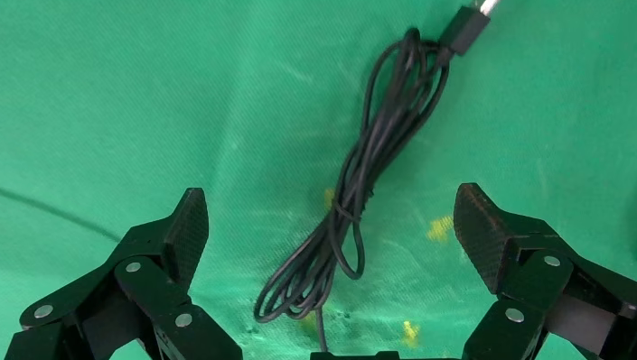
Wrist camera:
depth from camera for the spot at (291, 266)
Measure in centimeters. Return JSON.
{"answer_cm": 18.1}

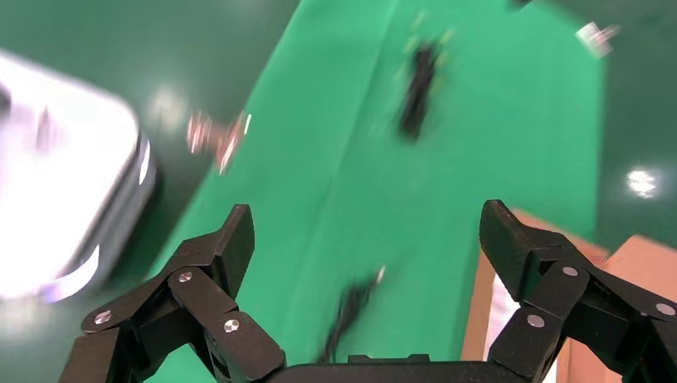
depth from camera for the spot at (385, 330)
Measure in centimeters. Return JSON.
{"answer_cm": 43.7}

